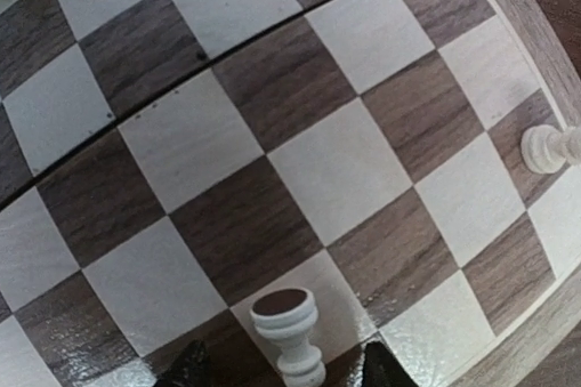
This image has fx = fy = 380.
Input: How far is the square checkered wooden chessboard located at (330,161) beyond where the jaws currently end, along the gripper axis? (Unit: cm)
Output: It's 3.1 centimetres.
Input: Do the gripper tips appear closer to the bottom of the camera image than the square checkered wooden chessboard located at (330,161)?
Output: Yes.
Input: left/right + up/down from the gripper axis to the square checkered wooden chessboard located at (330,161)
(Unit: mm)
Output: Move the gripper 11 millimetres to the right and 44 millimetres up.
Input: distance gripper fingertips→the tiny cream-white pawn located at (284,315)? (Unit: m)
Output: Approximately 0.016 metres.
